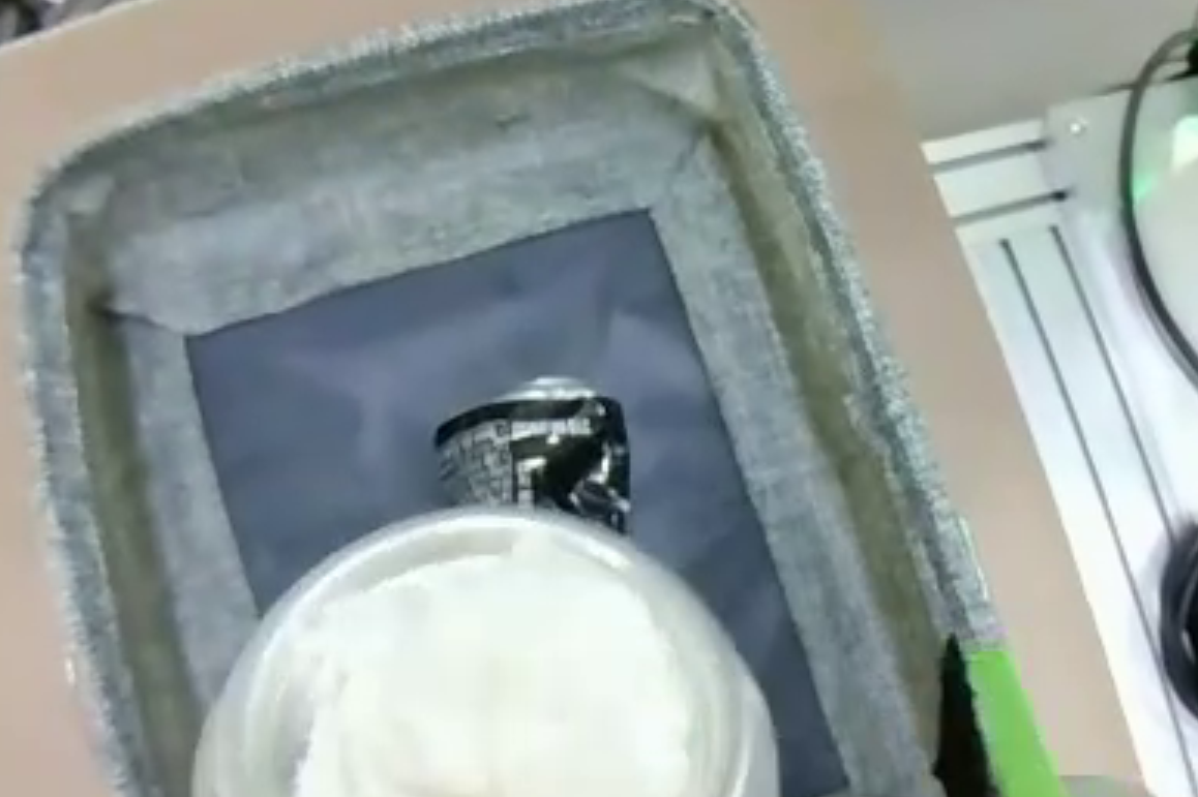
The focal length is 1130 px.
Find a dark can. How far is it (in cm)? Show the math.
Location: (550, 441)
Endpoints: (439, 429), (629, 461)
Span in pixels = √((629 - 439)² + (461 - 429)²) = 193 px
Real span ≈ 5.3 cm
Distance = focal length · real span / span in pixels = 1130 · 5.3 / 193 = 31.0 cm
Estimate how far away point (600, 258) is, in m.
0.370
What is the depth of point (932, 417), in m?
0.377
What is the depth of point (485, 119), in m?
0.348
